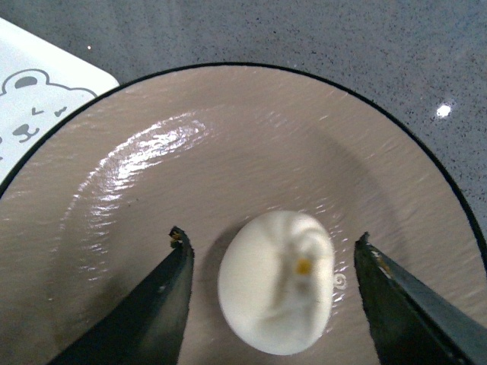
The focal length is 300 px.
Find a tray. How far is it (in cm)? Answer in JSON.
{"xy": [35, 99], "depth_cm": 24.4}
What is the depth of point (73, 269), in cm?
13.9
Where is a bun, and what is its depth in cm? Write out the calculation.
Pixel: (275, 280)
Edge pixels: (217, 281), (333, 284)
Size in the image = √((333 − 217)² + (284 − 281)²) = 116 px
Real size ≈ 4.7 cm
Depth = focal length × real size / size in the image = 300 × 4.7 / 116 = 12.2 cm
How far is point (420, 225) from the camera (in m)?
0.137
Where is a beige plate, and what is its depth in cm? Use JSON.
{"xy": [227, 137], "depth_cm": 18.3}
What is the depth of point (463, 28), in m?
0.309
